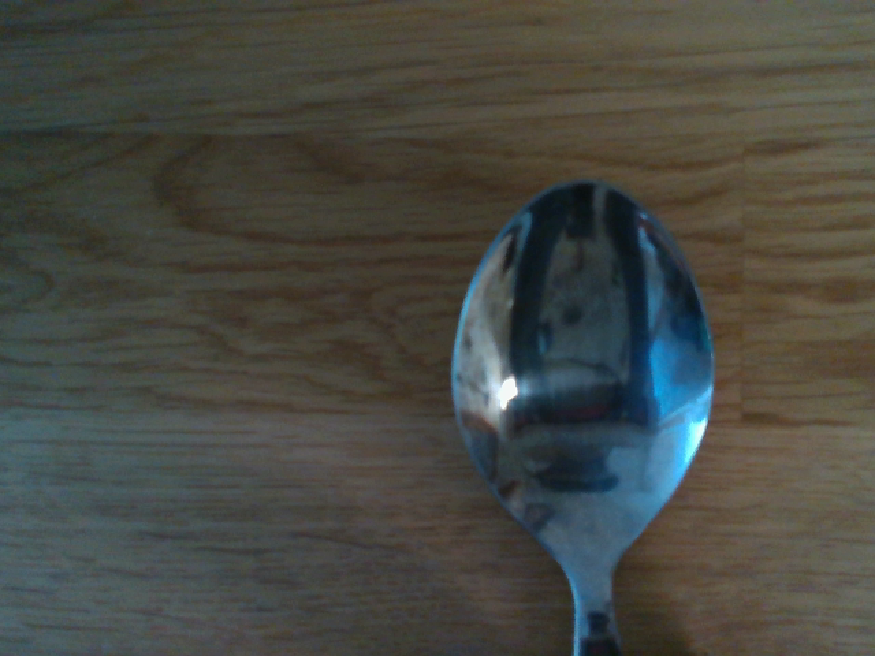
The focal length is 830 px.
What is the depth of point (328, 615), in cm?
14.4
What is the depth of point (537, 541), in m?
0.13
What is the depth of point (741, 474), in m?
0.14
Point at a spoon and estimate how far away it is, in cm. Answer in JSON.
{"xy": [584, 354], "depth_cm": 12.0}
